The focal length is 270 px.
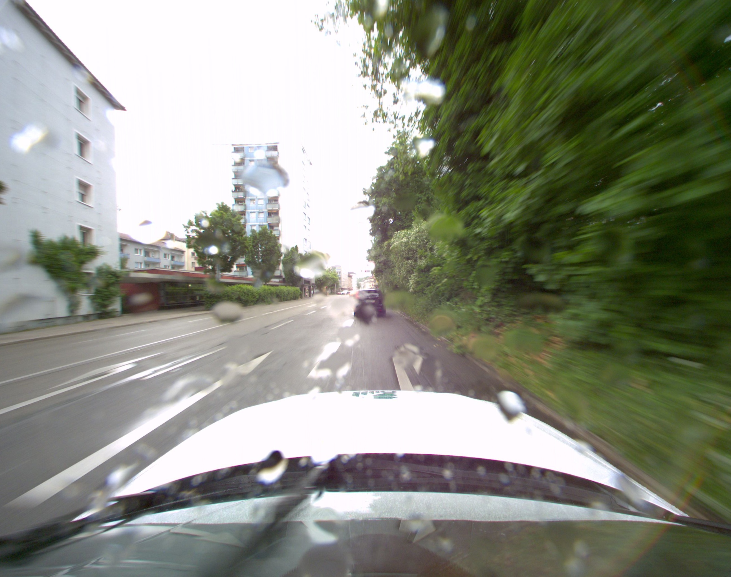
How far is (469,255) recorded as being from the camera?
6406mm

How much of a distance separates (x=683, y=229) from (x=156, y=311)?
3074cm

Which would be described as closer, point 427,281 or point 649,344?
point 649,344

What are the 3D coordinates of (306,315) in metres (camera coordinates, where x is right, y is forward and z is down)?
(-3.80, 16.28, 1.69)

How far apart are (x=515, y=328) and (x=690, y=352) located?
110 inches

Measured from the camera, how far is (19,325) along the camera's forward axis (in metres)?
12.7

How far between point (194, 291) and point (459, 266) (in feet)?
97.2

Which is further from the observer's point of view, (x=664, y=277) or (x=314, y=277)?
(x=314, y=277)

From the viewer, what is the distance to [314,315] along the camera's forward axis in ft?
54.2

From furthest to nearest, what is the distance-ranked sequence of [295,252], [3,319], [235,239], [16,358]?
1. [295,252]
2. [235,239]
3. [3,319]
4. [16,358]

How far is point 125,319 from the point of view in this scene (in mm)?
17043

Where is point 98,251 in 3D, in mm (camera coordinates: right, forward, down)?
(-17239, 17308, -2221)

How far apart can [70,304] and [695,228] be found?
23.8 metres

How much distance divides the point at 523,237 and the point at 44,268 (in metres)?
21.4

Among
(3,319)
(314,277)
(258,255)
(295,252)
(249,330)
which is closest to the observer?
(249,330)

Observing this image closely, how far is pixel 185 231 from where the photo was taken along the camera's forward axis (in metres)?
24.9

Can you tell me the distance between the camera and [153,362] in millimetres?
6036

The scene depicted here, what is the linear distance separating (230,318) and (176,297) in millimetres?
16211

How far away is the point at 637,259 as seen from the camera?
312 cm

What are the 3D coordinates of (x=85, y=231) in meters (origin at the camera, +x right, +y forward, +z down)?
(-17.91, 17.15, -3.42)

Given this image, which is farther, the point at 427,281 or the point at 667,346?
the point at 427,281

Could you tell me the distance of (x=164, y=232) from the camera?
233 feet

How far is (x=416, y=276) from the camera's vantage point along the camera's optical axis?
14109 millimetres
